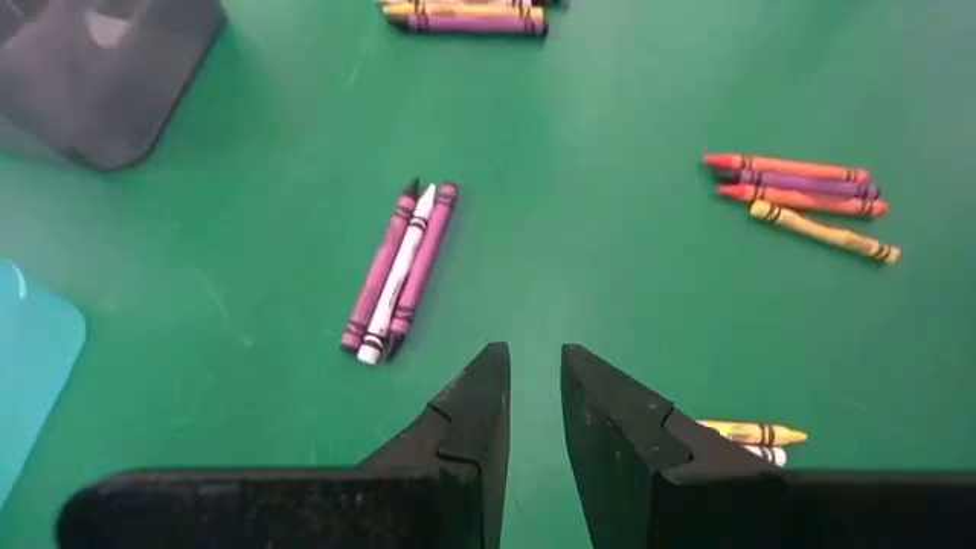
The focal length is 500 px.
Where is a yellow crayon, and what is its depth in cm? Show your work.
Position in the image: (767, 212)
Opposite edges: (750, 206), (899, 257)
Size in the image = sqrt((899 - 750)^2 + (257 - 206)^2) = 157 px
True size ≈ 8.3 cm
Distance from the camera = focal length * true size / size in the image = 500 * 8.3 / 157 = 26.4 cm
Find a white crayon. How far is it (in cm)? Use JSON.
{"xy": [371, 349], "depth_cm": 21.8}
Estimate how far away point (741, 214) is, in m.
0.264
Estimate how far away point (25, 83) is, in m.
0.177
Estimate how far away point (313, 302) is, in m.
0.230
